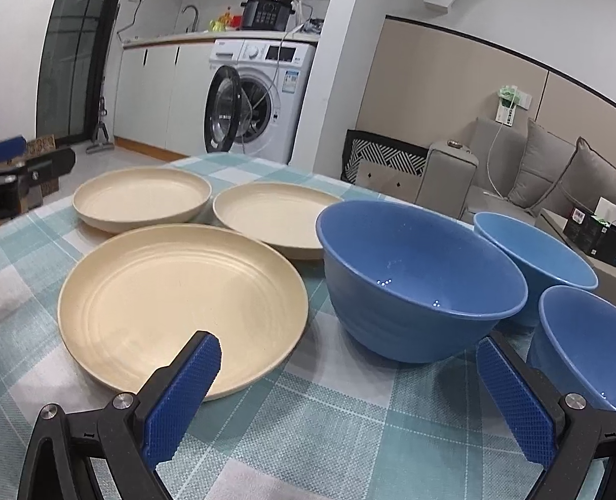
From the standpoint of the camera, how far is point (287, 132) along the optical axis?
1447 millimetres

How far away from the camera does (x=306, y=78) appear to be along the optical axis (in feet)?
4.38

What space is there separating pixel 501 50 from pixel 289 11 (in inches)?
49.19

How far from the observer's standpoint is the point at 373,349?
0.20m

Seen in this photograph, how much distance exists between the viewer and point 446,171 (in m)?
0.99

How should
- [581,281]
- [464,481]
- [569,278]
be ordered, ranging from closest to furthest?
[464,481] < [581,281] < [569,278]

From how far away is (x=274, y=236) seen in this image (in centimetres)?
37.3

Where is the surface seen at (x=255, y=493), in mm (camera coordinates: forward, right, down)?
(123, -32, 125)

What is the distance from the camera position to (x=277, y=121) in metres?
1.44

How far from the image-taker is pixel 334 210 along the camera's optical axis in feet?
0.82

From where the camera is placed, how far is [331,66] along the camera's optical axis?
1257mm

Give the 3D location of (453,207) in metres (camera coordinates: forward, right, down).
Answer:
(1.047, 0.532, -0.157)

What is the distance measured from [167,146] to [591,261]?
2.31 metres

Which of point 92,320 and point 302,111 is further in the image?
point 302,111

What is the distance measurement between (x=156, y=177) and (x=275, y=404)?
15.73 inches

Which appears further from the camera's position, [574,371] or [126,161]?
[126,161]

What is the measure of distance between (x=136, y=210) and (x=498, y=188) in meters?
1.68

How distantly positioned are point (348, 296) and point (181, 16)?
3.11 metres

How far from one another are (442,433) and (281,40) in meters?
1.64

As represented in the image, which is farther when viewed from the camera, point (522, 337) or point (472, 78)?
point (472, 78)

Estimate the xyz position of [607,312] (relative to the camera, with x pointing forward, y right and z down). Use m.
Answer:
(0.182, 0.273, 0.060)

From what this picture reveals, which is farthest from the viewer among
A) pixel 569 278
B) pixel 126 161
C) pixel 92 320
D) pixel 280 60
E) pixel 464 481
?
pixel 126 161

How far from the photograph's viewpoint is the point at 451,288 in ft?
0.86
